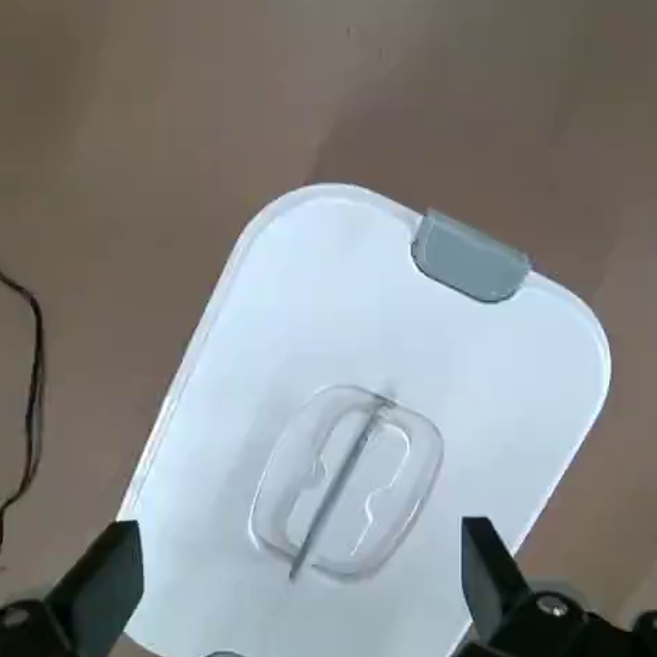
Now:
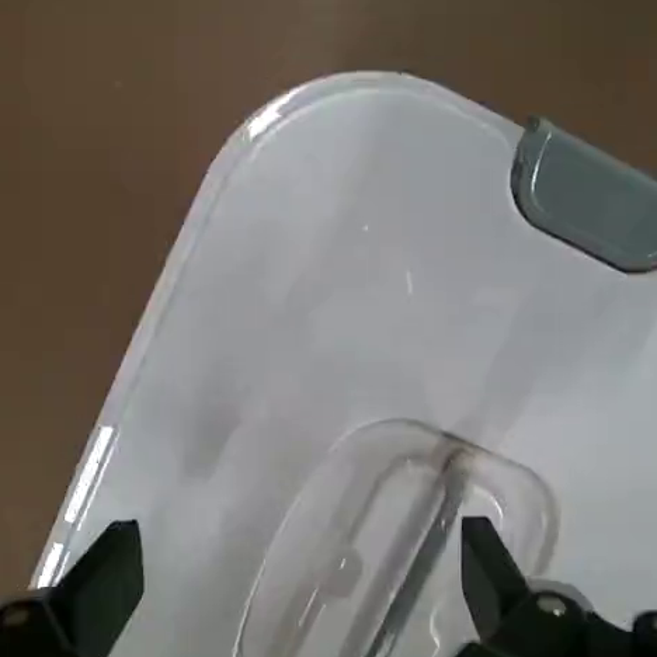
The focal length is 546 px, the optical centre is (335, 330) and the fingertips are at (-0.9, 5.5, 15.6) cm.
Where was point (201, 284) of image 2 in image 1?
[230, 313]
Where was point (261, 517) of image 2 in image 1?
[264, 445]
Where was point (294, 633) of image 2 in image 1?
[284, 509]
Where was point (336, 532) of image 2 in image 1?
[310, 450]
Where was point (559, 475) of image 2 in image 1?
[444, 421]
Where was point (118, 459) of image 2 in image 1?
[178, 419]
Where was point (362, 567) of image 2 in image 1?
[325, 471]
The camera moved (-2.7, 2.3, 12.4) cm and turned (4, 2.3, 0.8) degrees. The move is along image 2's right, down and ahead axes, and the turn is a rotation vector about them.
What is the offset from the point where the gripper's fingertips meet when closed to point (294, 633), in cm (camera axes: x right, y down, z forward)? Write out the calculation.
In image 1: (284, 509)
Lens distortion: small
With the camera's turn undone = (284, 509) rotated by (-4, -2.3, -0.8) degrees = (263, 554)
Parallax in y = 554 - 633 = -79 px
Pixels from centre = 554 - 330 = 224 px
Depth = (focal length · move down - pixels from centre · move ahead) / parallax = (546 · 2.3 - 224 · 12.4) / (-79) = (1255.8 - 2777.6) / (-79) = -1521.8 / (-79) = 19.3 cm
Right of the camera ≈ -1.5 cm
Down from the camera ≈ 10.9 cm
From the fingertips = (right, down, depth) - fingertips = (-1.5, 10.9, 19.3) - (-0.9, 5.5, 15.6) = (-0.6, 5.4, 3.7) cm
Between the fingers? no
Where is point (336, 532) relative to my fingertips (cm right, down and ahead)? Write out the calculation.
In image 1: (310, 450)
Lens distortion: small
With the camera's turn undone = (310, 450) rotated by (-4, -2.3, -0.8) degrees = (289, 492)
Parallax in x = 289 - 336 = -47 px
Pixels from centre = 289 - 335 = -46 px
Depth = (focal length · move right - pixels from centre · move ahead) / parallax = (546 · (-2.7) - (-46) · 12.4) / (-47) = (-1474.2 - (-570.4)) / (-47) = -903.8 / (-47) = 19.2 cm
Right of the camera = (x - centre x) · depth / focal length = (336 - 335) · 19.2 / 546 = 0.0 cm
Down from the camera = (y - centre y) · depth / focal length = (532 - 330) · 19.2 / 546 = 7.1 cm
From the fingertips = (right, down, depth) - fingertips = (0.0, 7.1, 19.2) - (-0.9, 5.5, 15.6) = (0.9, 1.6, 3.6) cm
Between the fingers? no
